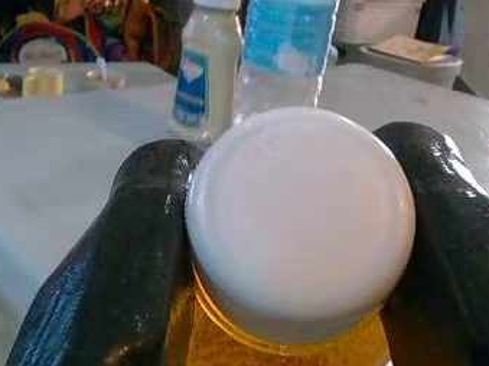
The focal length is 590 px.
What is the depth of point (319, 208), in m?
0.071
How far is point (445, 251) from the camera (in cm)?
6.5
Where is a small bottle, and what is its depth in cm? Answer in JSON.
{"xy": [212, 39], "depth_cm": 46.3}
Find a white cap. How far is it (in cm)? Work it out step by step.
Pixel: (299, 205)
Edges: (272, 111), (333, 335)
Span in the image = √((333 - 272)² + (335 - 111)²) = 232 px
Actual span ≈ 3.0 cm
Depth = focal length · actual span / span in the image = 590 · 3.0 / 232 = 7.6 cm
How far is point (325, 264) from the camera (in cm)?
6.8
